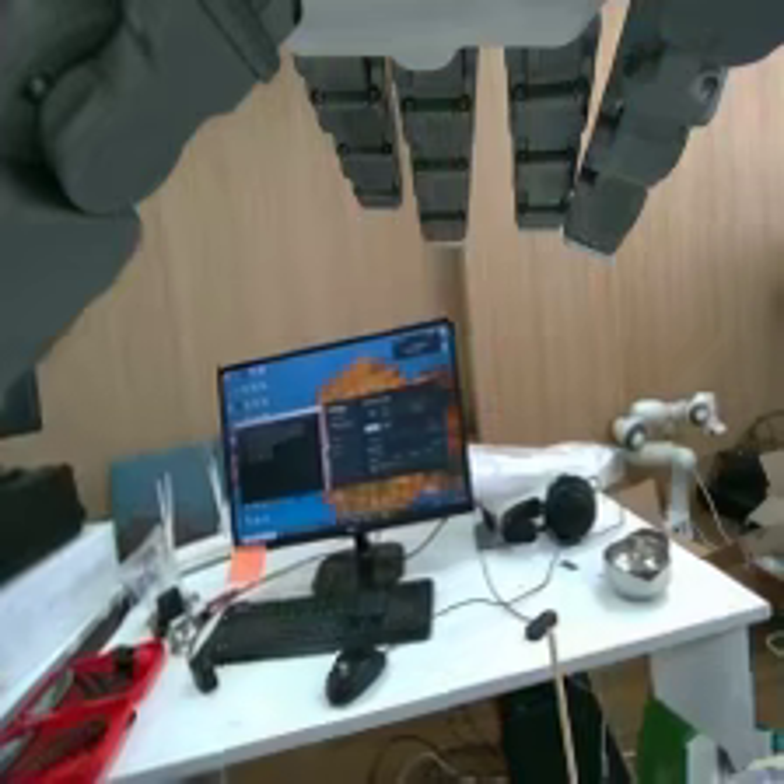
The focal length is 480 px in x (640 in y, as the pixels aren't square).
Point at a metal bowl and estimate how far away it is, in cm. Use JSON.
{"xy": [638, 568], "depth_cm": 80.7}
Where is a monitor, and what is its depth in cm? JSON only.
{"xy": [355, 435], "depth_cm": 107.7}
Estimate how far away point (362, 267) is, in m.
2.768
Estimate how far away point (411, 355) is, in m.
1.072
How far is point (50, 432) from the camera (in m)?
2.659
